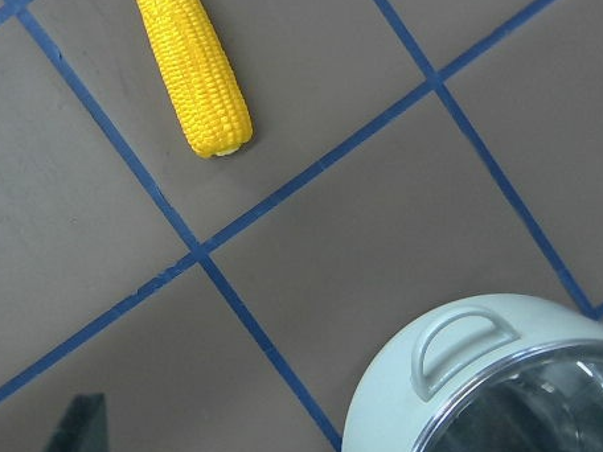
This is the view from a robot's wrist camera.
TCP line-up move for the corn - left by 4.3 cm and up by 10.9 cm
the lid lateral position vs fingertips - right by 22.8 cm
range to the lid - 46.6 cm
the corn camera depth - 43.9 cm
